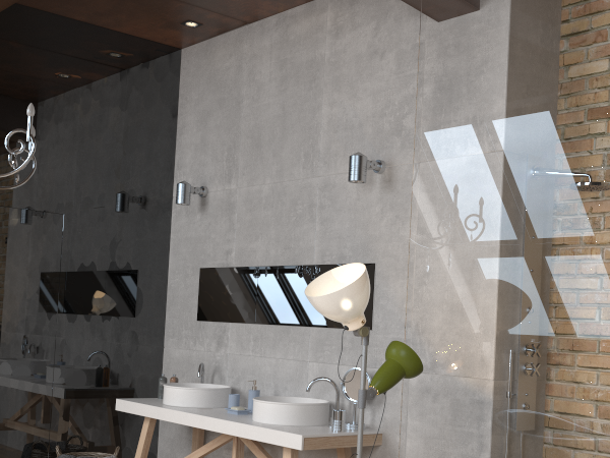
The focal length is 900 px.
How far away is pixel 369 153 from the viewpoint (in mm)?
5215

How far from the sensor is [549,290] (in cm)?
336

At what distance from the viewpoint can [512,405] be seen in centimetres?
343

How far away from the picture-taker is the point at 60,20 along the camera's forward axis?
6.45m

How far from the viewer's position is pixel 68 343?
20.8 ft

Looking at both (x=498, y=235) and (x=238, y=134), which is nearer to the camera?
(x=498, y=235)

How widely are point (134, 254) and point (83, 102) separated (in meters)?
1.13

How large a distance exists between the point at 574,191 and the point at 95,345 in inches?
162

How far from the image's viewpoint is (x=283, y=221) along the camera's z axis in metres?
5.79

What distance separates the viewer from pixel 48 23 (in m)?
6.39

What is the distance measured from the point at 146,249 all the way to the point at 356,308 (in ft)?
11.7

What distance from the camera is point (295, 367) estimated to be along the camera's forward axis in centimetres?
554

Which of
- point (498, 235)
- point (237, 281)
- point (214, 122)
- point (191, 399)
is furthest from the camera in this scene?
point (214, 122)

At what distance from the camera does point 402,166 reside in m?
4.99

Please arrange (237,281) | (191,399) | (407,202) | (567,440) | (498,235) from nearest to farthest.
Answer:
(567,440) < (498,235) < (407,202) < (191,399) < (237,281)

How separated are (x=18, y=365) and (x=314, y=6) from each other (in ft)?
10.0

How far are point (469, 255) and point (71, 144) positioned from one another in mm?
3639

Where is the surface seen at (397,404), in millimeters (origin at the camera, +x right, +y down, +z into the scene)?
(497, 949, 4812)

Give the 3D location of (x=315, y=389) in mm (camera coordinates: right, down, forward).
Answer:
(63, 959, 5359)

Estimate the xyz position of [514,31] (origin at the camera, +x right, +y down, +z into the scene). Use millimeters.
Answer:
(847, -796, 3649)

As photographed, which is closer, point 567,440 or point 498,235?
point 567,440

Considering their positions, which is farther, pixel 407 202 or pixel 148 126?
pixel 148 126

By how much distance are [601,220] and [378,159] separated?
2065 mm
